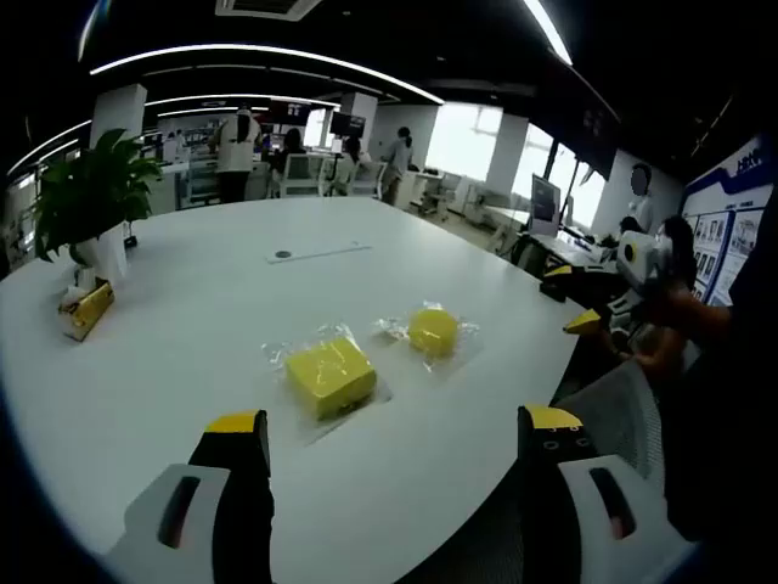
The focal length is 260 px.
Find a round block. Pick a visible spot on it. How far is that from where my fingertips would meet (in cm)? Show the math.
Where the fingertips would meet: pixel (389, 392), depth ≈ 12.4 cm
Round block: pixel (433, 331), depth ≈ 38.1 cm
Ahead = object depth - fingertip depth = 38.1 - 12.4 = 25.7 cm
Right of the fingertips ≈ 6.1 cm
Down from the fingertips ≈ 0.7 cm
Distance = √(ahead² + right² + down²) = √(25.7² + 6.1² + 0.7²) = 26.4 cm
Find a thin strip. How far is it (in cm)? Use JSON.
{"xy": [320, 253], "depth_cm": 60.8}
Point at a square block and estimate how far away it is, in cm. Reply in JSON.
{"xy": [330, 375], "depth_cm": 26.3}
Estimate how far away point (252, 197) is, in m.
2.531
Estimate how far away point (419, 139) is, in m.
5.306
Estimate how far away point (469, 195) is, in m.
4.757
